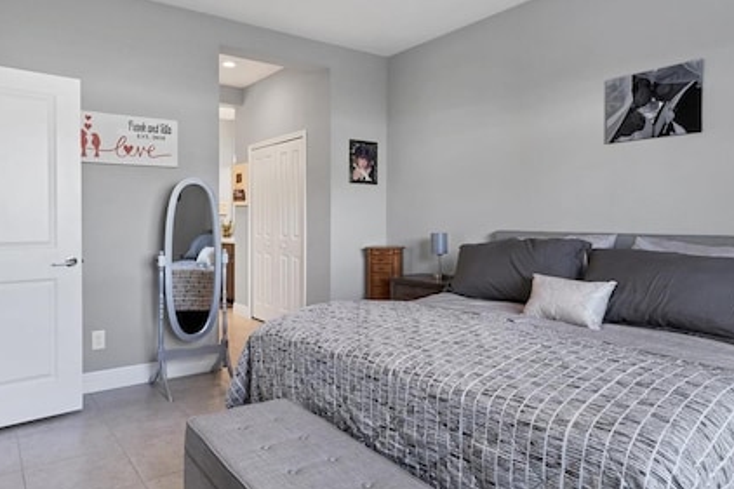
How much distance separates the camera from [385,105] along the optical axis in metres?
5.05

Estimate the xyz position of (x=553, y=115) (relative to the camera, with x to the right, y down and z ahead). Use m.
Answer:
(1.28, -0.90, 3.68)

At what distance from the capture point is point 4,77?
272 centimetres

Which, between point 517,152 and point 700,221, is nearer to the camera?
point 700,221

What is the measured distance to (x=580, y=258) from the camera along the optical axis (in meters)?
3.15

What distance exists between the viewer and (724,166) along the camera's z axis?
2919mm

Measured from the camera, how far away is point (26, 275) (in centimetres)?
284

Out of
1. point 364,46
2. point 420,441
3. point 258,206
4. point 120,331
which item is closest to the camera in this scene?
point 420,441

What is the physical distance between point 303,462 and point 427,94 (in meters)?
3.73

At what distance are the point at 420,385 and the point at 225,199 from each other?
515 centimetres

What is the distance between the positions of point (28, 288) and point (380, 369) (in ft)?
7.42

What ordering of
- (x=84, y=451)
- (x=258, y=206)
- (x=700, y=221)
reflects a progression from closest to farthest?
(x=84, y=451) → (x=700, y=221) → (x=258, y=206)

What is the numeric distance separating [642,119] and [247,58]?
2.99 meters

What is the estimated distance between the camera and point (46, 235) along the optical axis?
2.90 metres

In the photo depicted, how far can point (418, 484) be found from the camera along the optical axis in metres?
1.46

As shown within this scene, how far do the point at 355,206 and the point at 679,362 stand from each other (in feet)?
11.1

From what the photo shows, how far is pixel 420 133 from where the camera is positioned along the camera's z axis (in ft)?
15.4

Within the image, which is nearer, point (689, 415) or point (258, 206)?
point (689, 415)

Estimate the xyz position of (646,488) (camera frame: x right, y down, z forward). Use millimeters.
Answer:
(584, 513, 1162)

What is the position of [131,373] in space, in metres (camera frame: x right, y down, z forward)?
(-1.70, 0.92, 3.61)

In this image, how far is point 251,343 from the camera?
255 centimetres

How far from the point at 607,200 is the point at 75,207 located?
3320 mm
